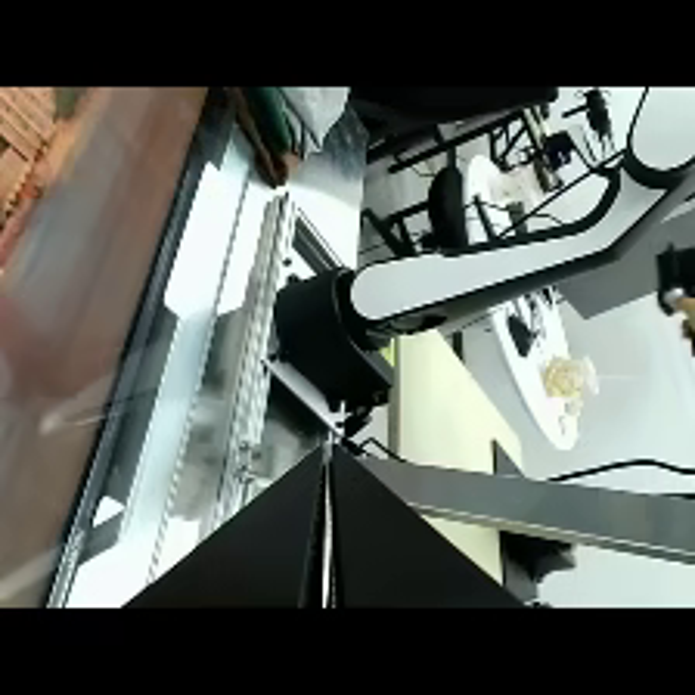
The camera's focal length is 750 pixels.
<question>Along the viewing direction, how far away is the spot at 228,249?</question>
<answer>The spot at 228,249 is at a depth of 74 cm.</answer>
<question>how far between the spot at 228,249 and the spot at 510,271</question>
<answer>The segment joining the spot at 228,249 and the spot at 510,271 has a length of 28 cm.</answer>
<question>The spot at 330,175 — depth?</question>
<answer>The distance from the camera to the spot at 330,175 is 100 cm.</answer>
<question>Is the spot at 94,333 more than 110 cm from where the picture was taken? Return a boolean.</question>
<answer>false</answer>
<question>Camera-to-spot at 280,178 range?</question>
<answer>The distance between the lens and the spot at 280,178 is 86 cm.</answer>
<question>I'd like the distance from the camera to the spot at 29,408.</question>
<answer>Along the camera's viewing axis, the spot at 29,408 is 50 cm out.</answer>
<question>The spot at 404,345 or the spot at 510,271, which one's closer?</question>
<answer>Of the spot at 510,271 and the spot at 404,345, the camera is closer to the spot at 510,271.</answer>
<question>Say how far the spot at 280,178 is from the spot at 29,408.</question>
<answer>The straight-line distance between the spot at 280,178 and the spot at 29,408 is 46 cm.</answer>
